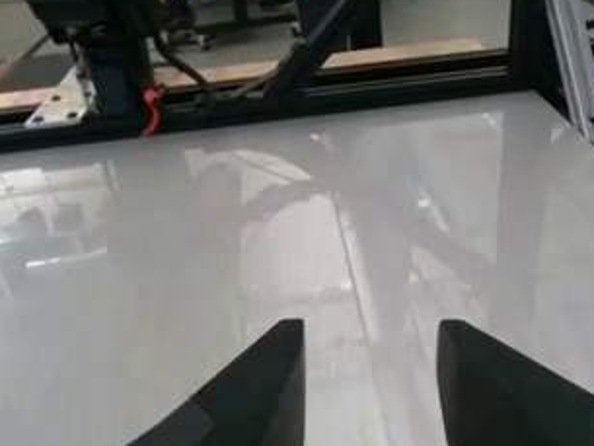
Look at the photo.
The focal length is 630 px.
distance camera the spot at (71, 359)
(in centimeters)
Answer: 31.5 centimeters.
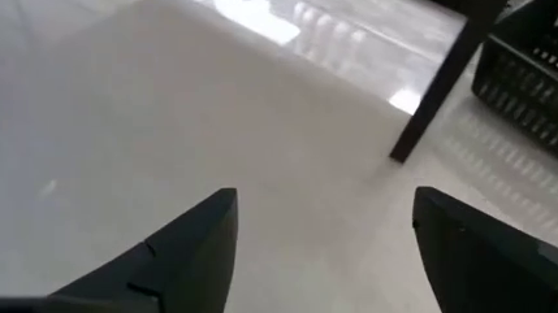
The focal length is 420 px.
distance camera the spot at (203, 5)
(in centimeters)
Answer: 33.8 centimeters.
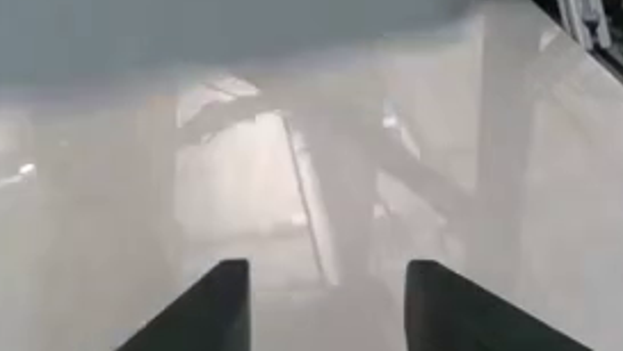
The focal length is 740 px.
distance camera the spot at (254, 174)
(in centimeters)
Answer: 37.7 centimeters.
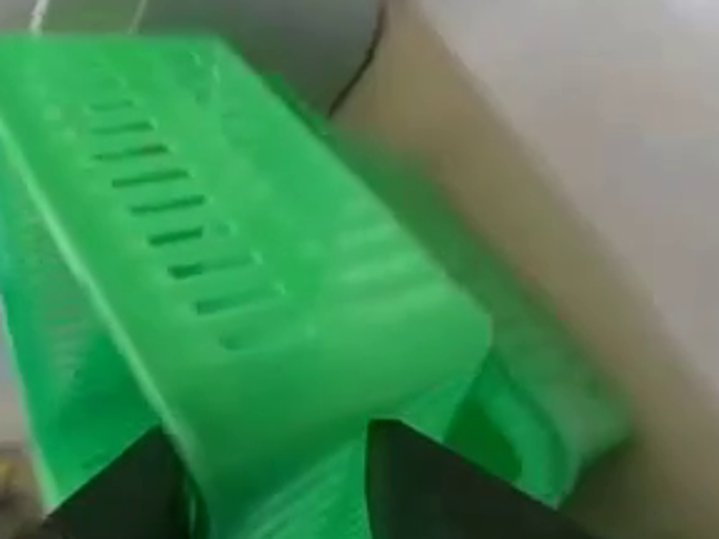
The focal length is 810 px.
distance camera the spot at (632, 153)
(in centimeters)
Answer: 34.3 centimeters.
